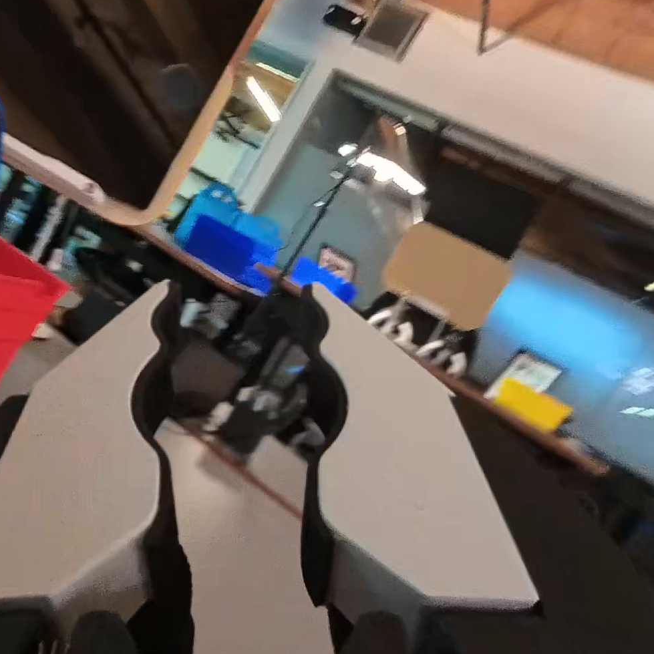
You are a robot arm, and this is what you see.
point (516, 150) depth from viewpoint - 395.8 centimetres
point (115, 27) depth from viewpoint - 53.8 centimetres
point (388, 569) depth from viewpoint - 6.7 centimetres
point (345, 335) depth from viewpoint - 11.3 centimetres
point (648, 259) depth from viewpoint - 380.4 centimetres
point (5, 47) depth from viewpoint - 48.6 centimetres
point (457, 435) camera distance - 9.0 centimetres
